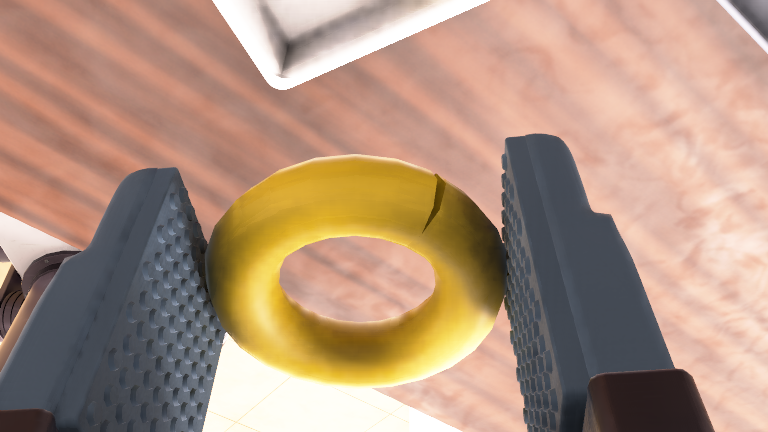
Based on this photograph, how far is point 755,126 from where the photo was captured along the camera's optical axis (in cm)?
49.5

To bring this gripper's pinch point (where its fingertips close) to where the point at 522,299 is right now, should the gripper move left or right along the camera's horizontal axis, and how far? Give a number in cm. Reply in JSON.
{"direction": "right", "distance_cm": 2.7}

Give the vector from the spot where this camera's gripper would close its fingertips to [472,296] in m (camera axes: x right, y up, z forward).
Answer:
(0.022, -0.012, -0.008)

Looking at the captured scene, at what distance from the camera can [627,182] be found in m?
0.529

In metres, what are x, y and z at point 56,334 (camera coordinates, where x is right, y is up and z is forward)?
(-0.044, -0.016, 0.092)

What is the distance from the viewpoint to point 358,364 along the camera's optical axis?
139mm

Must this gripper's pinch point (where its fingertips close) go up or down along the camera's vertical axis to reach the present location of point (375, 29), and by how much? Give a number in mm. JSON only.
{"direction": "up", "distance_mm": 110}

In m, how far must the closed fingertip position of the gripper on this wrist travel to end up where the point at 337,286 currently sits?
0.482

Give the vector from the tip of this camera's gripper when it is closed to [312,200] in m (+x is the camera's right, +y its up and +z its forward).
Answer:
(-0.006, 0.005, -0.021)

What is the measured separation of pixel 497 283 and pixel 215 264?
0.165 ft

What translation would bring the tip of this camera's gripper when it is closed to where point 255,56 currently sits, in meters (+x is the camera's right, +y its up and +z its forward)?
(-0.068, 0.095, 0.264)

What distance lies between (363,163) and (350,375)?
1.95 inches

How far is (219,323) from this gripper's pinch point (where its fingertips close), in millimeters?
33

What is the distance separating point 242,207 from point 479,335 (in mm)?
52

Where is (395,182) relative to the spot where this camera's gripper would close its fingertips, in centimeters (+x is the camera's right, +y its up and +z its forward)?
(0.8, 0.8, -2.0)

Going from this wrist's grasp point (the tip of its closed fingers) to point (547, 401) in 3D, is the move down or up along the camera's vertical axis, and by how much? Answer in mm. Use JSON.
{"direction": "down", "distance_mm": 21}

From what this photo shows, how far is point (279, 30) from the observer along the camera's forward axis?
0.424m

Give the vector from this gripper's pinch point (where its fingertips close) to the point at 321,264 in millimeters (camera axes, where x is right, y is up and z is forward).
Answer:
(-48, -39, 459)

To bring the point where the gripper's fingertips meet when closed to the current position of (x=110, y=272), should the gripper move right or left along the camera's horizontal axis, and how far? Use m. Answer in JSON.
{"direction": "left", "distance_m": 0.034}

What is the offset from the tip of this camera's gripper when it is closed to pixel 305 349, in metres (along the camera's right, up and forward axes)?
(-0.010, -0.024, 0.005)
